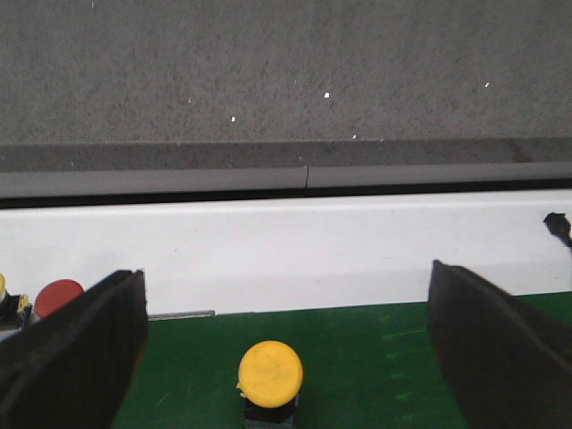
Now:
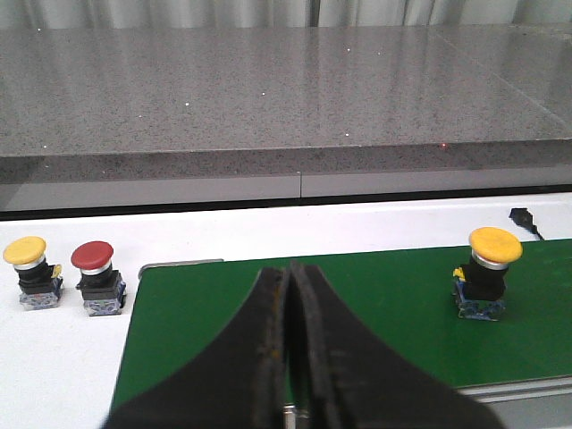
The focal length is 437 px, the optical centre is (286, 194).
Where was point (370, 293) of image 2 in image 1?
[386, 368]
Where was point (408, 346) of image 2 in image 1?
out of view
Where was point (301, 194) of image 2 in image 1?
[307, 185]
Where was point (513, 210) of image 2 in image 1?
[549, 215]
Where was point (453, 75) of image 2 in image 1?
[498, 22]
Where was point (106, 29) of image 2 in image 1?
out of view
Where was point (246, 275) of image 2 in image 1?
[240, 335]
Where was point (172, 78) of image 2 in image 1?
[155, 17]
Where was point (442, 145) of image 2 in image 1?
[480, 141]
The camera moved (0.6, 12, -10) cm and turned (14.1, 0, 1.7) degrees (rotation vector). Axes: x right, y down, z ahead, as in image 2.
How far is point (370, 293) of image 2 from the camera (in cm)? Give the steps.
Match in image 1: (386, 368)
Lens distortion: small
Without the rotation = (386, 368) rotated by (-14.1, 0, -1.7) degrees = (408, 506)
Disparity in y = 506 - 293 = 213 px
Pixels from centre = 506 - 194 = 312 px
Depth = (focal length · move down - pixels from centre · move ahead) / disparity = (437 · 12 - 312 · (-10)) / 213 = (5244 - (-3120)) / 213 = 8364 / 213 = 39.3 cm
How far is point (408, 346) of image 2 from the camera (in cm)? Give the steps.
Match in image 1: out of view, so can't triangulate
Depth by eye ≈ 34.9 cm
